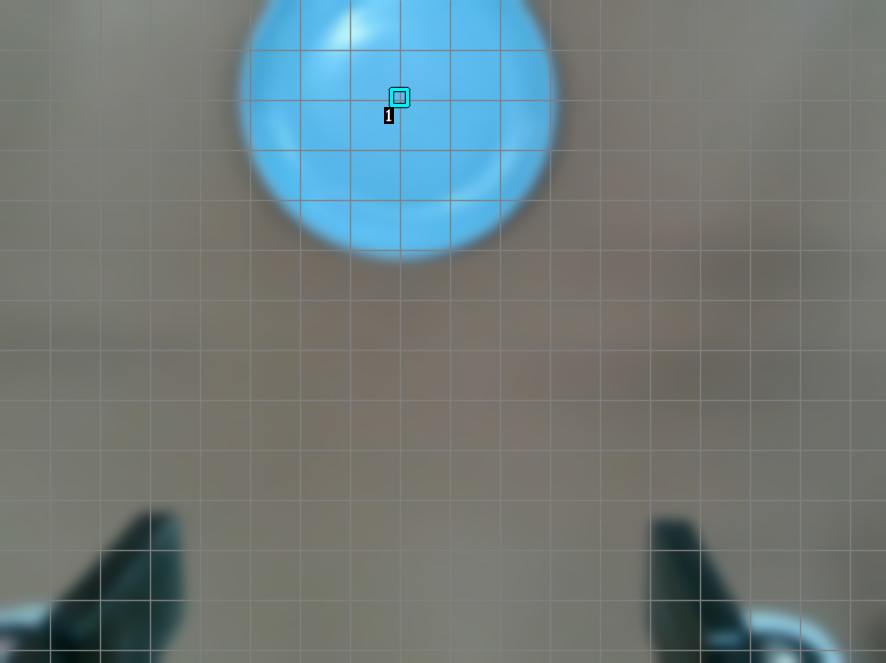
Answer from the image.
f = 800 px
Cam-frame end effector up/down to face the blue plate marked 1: up
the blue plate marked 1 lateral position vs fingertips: left 1.4 in
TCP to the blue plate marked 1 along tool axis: 14.9 in
